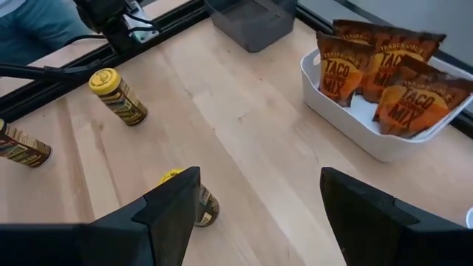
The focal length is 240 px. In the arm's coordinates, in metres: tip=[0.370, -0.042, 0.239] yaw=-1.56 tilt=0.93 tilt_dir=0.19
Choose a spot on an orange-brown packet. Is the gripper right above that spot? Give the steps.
Orange-brown packet: at (345, 55)
Where the gripper would land: (289, 243)
Error right in the picture ≈ 0.102 m
Error up in the picture ≈ 0.217 m
Picture right, in the arm's axes = (cos(yaw), sin(yaw)) = (cos(-1.56), sin(-1.56)) = (0.011, -1.000)
Picture up, in the arm's axes = (-sin(yaw), cos(yaw)) = (1.000, 0.011)
Move = error right × picture right + error up × picture up = 0.102 × (0.011, -1.000) + 0.217 × (1.000, 0.011) = (0.218, -0.100) m
New position = tip + move = (0.370, -0.042) + (0.218, -0.100) = (0.588, -0.142) m
Length of the move = √(0.218² + (-0.100)²) = 0.240 m
Lined up (within 0.02 m)? 0.240 ≥ 0.02, so no
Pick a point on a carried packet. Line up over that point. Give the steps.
Carried packet: at (424, 92)
Where the gripper would land: (289, 243)
Error right in the picture ≈ 0.181 m
Error up in the picture ≈ 0.151 m
Picture right, in the arm's axes = (cos(yaw), sin(yaw)) = (cos(-1.56), sin(-1.56)) = (0.011, -1.000)
Picture up, in the arm's axes = (-sin(yaw), cos(yaw)) = (1.000, 0.011)
Move = error right × picture right + error up × picture up = 0.181 × (0.011, -1.000) + 0.151 × (1.000, 0.011) = (0.153, -0.179) m
New position = tip + move = (0.370, -0.042) + (0.153, -0.179) = (0.523, -0.221) m
Length of the move = √(0.153² + (-0.179)²) = 0.235 m
Lined up before the move (within 0.02 m)? 0.235 ≥ 0.02, so no
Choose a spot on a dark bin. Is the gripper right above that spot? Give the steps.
Dark bin: at (255, 21)
Where the gripper would land: (289, 243)
Error right in the picture ≈ -0.019 m
Error up in the picture ≈ 0.366 m
Picture right, in the arm's axes = (cos(yaw), sin(yaw)) = (cos(-1.56), sin(-1.56)) = (0.011, -1.000)
Picture up, in the arm's axes = (-sin(yaw), cos(yaw)) = (1.000, 0.011)
Move = error right × picture right + error up × picture up = -0.019 × (0.011, -1.000) + 0.366 × (1.000, 0.011) = (0.366, 0.023) m
New position = tip + move = (0.370, -0.042) + (0.366, 0.023) = (0.736, -0.019) m
Length of the move = √(0.366² + 0.023²) = 0.367 m
Lined up (within 0.02 m)? 0.367 ≥ 0.02, so no
